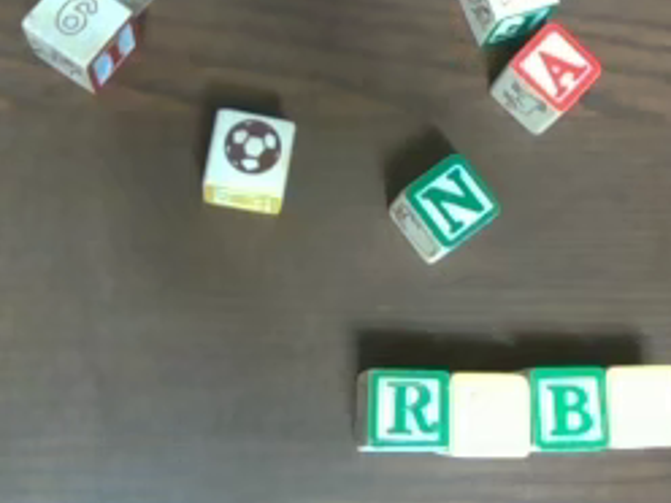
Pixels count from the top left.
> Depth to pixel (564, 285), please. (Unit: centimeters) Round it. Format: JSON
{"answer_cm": 37}
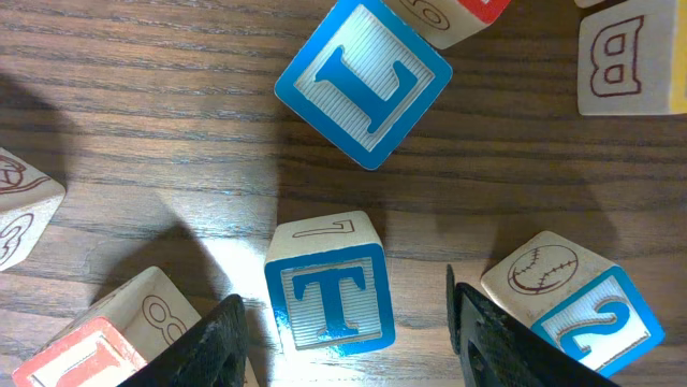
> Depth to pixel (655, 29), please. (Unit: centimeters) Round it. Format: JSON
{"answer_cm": 8}
